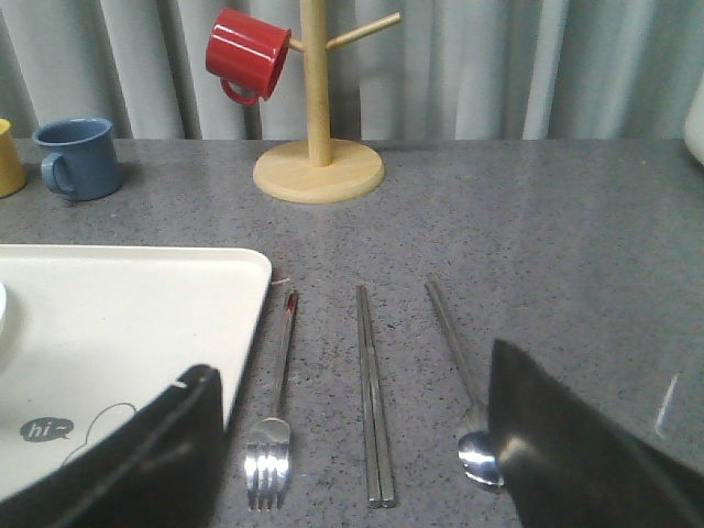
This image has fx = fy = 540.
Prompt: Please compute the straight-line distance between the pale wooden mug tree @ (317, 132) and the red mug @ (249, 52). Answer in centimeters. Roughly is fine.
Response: 11 cm.

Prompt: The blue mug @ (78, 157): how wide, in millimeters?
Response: 74 mm.

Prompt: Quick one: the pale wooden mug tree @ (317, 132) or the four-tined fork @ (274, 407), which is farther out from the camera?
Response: The pale wooden mug tree.

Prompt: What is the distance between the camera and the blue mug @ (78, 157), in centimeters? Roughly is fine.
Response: 55 cm.

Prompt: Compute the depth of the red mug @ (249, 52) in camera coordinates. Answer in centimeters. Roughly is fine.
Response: 52 cm.

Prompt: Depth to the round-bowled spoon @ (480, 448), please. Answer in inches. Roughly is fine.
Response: 12 in.

